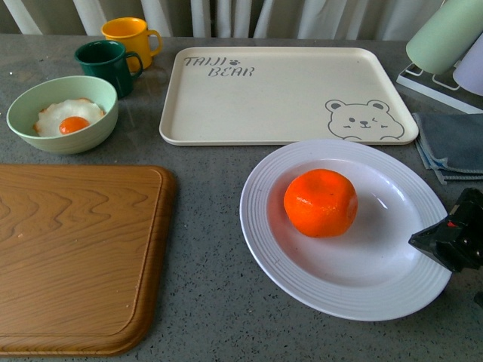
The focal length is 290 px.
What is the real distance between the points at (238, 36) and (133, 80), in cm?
25.5
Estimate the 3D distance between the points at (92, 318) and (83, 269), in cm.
5.1
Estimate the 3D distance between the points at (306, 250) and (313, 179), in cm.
7.8
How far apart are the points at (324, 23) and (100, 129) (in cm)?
50.3
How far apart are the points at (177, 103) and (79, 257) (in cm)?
28.5
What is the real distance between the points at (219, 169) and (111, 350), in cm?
23.3
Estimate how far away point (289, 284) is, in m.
0.267
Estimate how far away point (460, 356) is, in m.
0.266
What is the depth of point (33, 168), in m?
0.385
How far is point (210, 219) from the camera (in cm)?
34.8
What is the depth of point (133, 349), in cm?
26.0
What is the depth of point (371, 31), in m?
0.675
